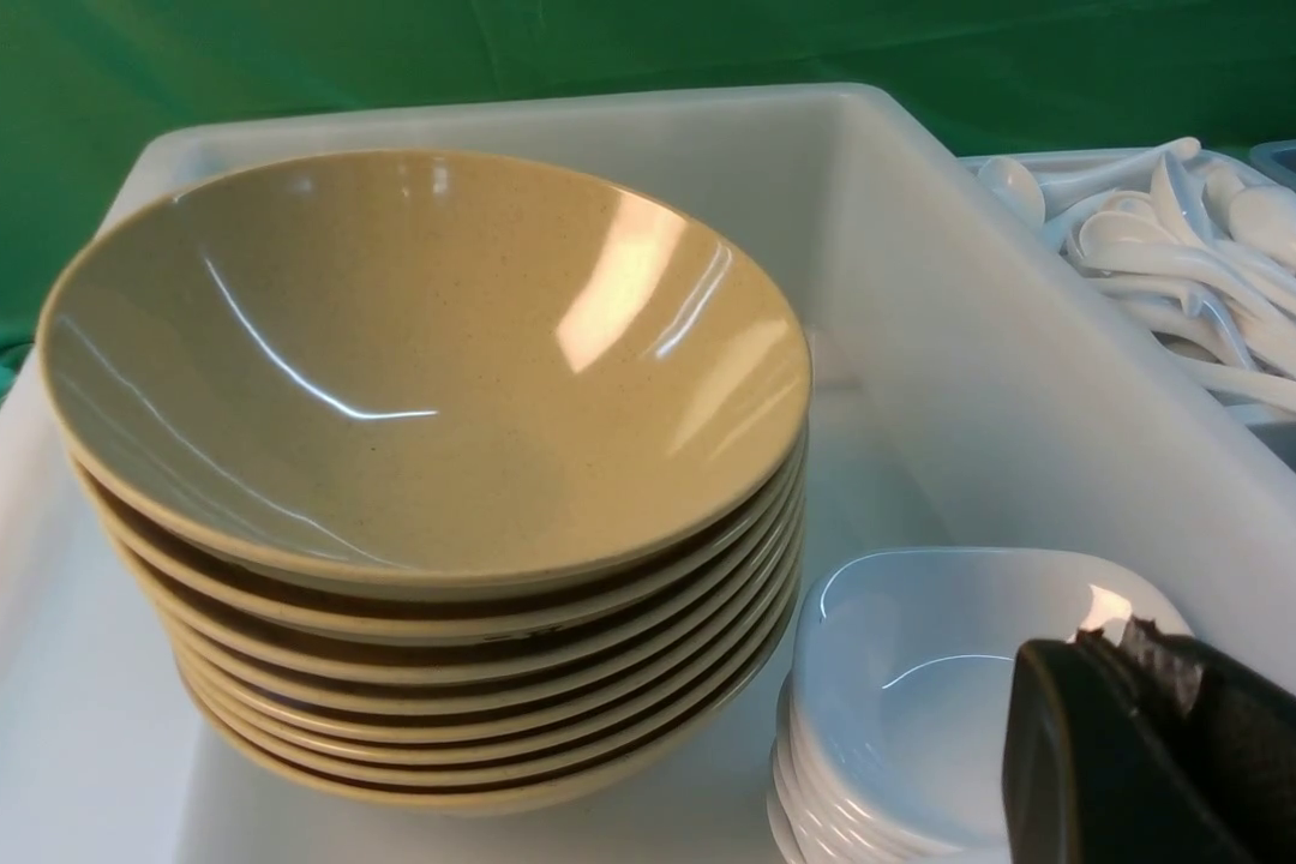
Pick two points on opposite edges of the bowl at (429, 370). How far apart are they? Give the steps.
True size ≈ 20.4 cm
Edge pixels: (45, 375), (809, 375)
Apparent size = 809 − 45 = 764 px
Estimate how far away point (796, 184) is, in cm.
64.8
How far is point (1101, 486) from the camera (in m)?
0.410
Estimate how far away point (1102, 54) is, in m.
0.706
